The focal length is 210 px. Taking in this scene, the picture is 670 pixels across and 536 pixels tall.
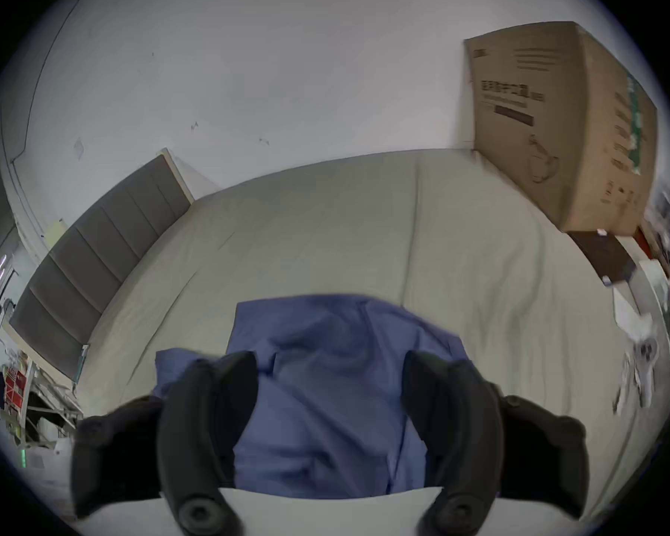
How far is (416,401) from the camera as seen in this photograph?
0.286 feet

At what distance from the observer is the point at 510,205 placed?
15.48 inches

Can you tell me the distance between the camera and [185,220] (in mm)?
812

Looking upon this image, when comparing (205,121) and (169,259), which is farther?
(205,121)

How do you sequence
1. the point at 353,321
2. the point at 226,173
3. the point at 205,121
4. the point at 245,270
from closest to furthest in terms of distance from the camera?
the point at 353,321
the point at 245,270
the point at 205,121
the point at 226,173

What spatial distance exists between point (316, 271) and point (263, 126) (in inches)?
30.60

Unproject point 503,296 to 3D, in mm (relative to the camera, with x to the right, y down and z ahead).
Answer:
(254, 44, 254)

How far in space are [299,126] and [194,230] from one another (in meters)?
0.597

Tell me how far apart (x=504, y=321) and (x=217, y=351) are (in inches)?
17.32

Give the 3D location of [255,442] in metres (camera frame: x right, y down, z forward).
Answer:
(-0.094, 0.213, 0.188)

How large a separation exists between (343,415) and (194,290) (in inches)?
16.46

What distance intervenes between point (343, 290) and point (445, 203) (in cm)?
32.9

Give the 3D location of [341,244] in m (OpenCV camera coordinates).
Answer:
(0.013, -0.047, 0.416)

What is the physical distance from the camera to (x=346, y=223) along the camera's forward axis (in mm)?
465

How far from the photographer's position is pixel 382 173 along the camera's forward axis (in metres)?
0.623

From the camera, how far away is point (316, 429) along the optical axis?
0.644 ft

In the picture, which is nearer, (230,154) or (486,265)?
(486,265)

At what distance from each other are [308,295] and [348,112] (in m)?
0.759

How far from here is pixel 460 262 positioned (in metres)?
0.318

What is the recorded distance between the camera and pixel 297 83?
0.615 metres

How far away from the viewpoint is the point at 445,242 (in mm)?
358

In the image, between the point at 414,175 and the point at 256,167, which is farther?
the point at 256,167

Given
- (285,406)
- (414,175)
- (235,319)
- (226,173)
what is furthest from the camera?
(226,173)
